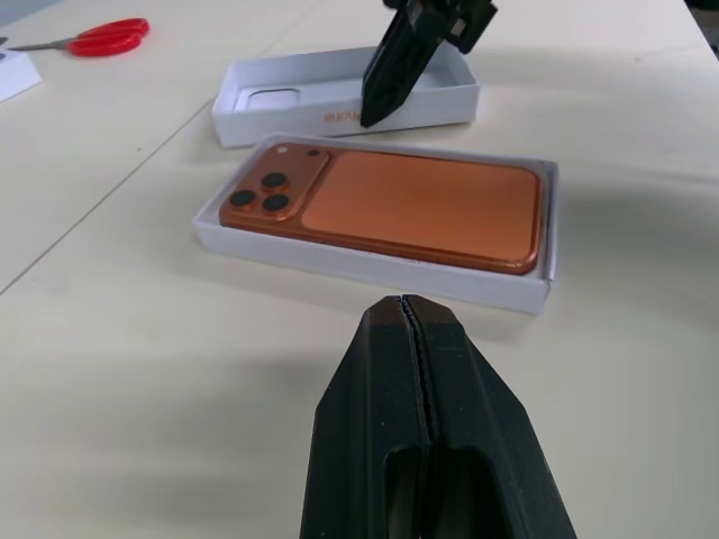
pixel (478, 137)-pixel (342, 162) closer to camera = pixel (342, 162)
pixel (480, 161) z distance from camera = 10 inches
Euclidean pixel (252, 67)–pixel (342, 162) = 7 inches
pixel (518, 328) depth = 8 inches
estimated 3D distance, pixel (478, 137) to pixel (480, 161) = 3 inches
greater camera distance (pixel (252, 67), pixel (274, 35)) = pixel (274, 35)
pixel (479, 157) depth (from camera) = 10 inches
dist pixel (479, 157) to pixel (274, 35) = 14 inches
